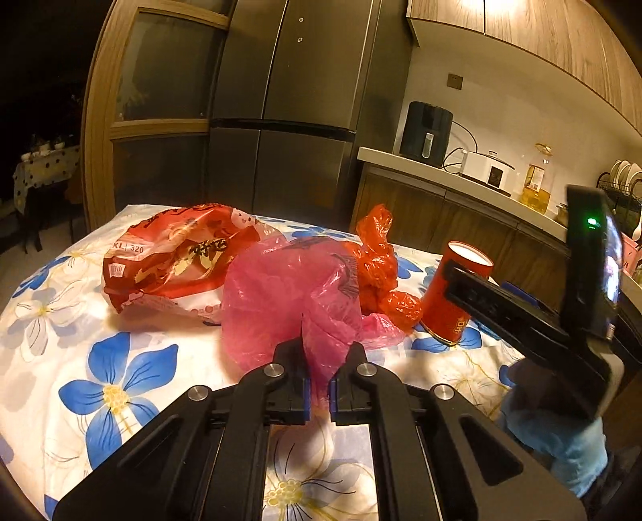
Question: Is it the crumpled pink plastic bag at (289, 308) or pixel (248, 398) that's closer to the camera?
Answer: pixel (248, 398)

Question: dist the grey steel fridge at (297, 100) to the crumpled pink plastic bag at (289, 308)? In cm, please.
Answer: 86.3 centimetres

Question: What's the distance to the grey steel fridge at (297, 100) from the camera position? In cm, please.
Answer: 73.4 centimetres

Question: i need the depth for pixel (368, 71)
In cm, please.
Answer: 64.6 centimetres

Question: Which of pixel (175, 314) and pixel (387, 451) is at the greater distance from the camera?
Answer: pixel (175, 314)

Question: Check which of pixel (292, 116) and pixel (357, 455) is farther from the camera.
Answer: pixel (292, 116)

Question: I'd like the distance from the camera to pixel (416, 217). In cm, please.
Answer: 83.4 centimetres

